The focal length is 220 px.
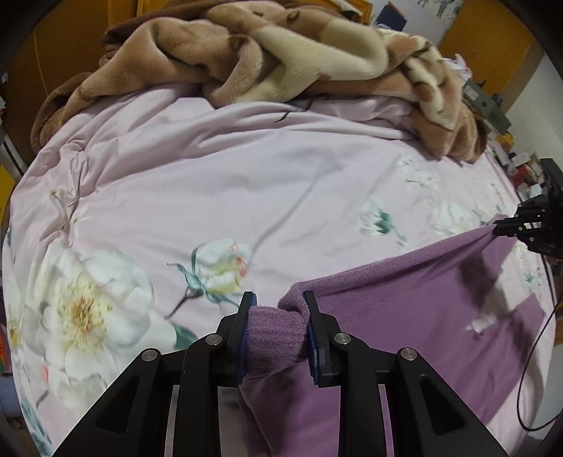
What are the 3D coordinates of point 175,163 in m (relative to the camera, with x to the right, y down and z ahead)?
(-0.131, -0.094, 0.233)

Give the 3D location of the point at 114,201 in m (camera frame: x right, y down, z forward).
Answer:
(-0.204, -0.047, 0.205)

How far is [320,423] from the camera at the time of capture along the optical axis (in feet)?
0.442

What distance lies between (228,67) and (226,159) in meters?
0.149

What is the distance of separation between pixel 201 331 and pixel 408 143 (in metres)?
0.513

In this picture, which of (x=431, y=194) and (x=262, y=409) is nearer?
(x=262, y=409)

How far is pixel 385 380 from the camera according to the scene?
0.064 meters

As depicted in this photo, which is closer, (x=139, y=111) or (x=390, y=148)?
(x=139, y=111)

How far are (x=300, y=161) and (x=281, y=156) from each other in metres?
0.027

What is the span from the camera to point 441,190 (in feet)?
1.140

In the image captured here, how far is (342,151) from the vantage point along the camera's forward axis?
30.8 centimetres

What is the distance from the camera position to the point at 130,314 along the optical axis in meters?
0.157

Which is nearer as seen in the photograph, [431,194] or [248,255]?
[248,255]

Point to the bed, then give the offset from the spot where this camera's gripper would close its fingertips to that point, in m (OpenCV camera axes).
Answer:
(246, 183), offset (-0.040, -0.102, 0.117)

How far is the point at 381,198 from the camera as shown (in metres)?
0.291

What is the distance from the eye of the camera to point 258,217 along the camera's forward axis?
0.235 meters

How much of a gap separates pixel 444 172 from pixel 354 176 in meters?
0.295

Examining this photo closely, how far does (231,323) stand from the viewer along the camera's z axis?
9.0cm
